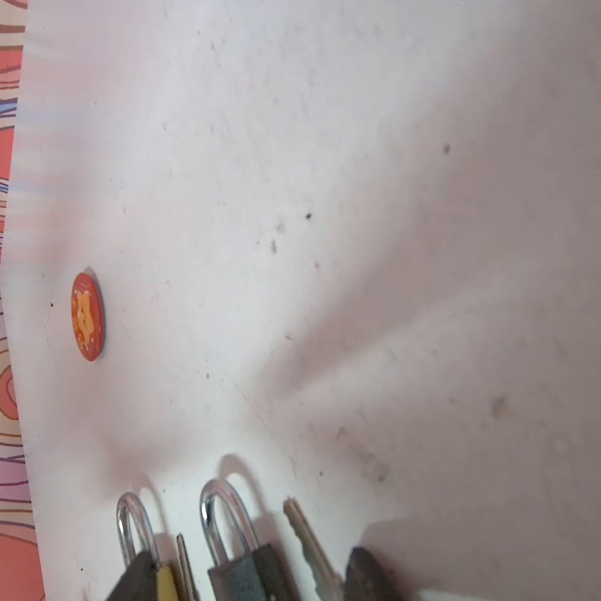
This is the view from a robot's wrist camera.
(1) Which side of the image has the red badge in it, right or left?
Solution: left
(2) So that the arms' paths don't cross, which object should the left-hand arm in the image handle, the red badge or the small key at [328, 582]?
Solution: the red badge
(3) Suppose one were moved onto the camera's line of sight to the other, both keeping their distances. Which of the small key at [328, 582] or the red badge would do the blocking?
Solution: the small key
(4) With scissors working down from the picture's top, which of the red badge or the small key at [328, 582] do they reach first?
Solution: the red badge
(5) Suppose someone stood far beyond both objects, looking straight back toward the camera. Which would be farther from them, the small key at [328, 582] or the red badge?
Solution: the small key
